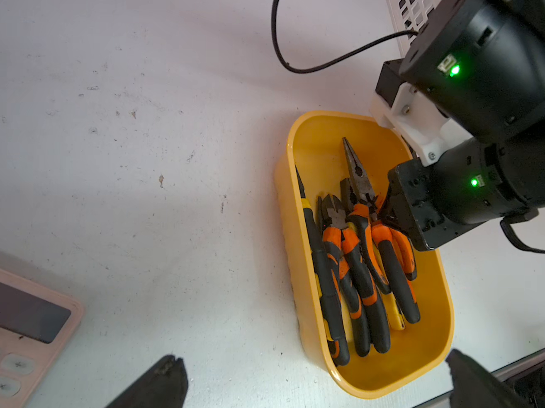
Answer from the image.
Estimate the distance from the fingertips to the shallow yellow plastic storage box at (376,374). 7.4 inches
How far past the fingertips, in the pointing direction, is the pliers at (341,240)? 7.4 inches
Tell me which way, left or right, the TCP should go for the pliers at (341,240). right
